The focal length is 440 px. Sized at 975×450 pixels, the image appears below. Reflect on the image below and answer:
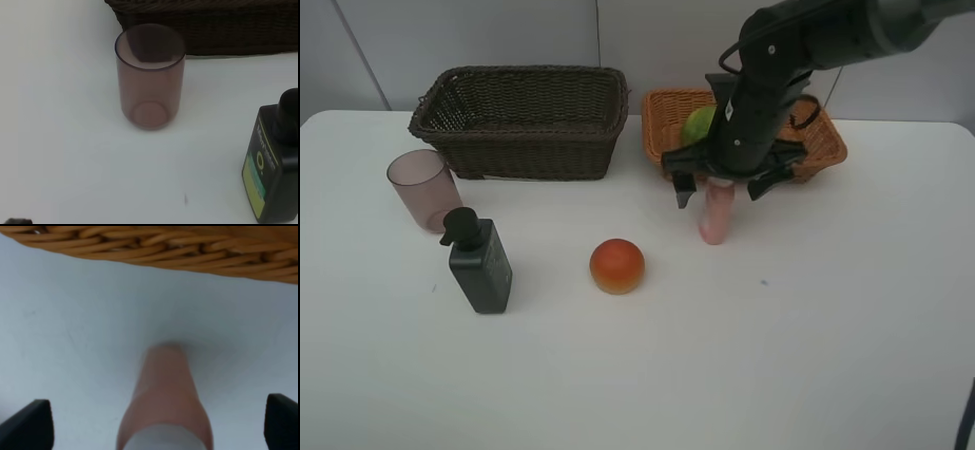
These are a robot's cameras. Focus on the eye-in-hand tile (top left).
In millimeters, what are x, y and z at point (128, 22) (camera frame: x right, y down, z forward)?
(-23, -97, 482)

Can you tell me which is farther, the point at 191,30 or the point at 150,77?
the point at 191,30

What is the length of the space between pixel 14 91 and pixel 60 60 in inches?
2.77

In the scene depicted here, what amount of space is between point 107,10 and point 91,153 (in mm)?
240

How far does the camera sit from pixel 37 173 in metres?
0.435

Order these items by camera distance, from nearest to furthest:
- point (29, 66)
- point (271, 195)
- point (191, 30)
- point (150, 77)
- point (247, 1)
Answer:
point (271, 195), point (150, 77), point (247, 1), point (191, 30), point (29, 66)

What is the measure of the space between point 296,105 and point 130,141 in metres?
0.196

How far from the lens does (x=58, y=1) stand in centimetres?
61.8

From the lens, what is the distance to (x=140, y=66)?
1.411ft

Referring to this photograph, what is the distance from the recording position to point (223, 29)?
0.504 m

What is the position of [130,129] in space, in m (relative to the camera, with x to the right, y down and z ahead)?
(-0.020, 0.018, 0.474)

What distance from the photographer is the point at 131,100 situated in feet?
1.444

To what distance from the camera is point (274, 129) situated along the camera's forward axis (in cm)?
34.0

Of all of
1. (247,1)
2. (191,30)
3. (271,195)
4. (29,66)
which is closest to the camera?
(271,195)

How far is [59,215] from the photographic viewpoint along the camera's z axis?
1.329 feet

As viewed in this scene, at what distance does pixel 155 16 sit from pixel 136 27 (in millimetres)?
47

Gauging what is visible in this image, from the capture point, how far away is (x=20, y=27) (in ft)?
1.907

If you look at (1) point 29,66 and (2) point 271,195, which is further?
(1) point 29,66

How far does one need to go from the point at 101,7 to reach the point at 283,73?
0.261m

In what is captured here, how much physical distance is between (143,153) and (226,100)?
12.2 cm

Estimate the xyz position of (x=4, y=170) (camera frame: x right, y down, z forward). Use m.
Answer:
(-0.142, 0.057, 0.437)

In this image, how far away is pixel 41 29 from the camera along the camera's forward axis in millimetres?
579
